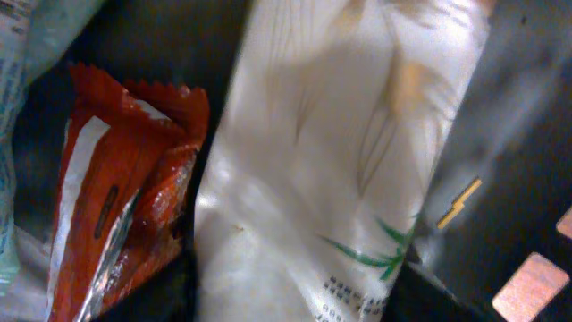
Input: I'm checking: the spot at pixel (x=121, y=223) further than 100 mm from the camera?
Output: No.
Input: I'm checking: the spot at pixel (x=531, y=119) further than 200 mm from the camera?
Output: No.
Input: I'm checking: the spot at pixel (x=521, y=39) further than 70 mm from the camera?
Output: Yes.
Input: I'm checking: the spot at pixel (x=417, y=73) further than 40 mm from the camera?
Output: Yes.
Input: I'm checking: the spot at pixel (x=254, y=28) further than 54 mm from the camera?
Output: Yes.
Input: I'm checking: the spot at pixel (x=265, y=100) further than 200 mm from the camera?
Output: No.
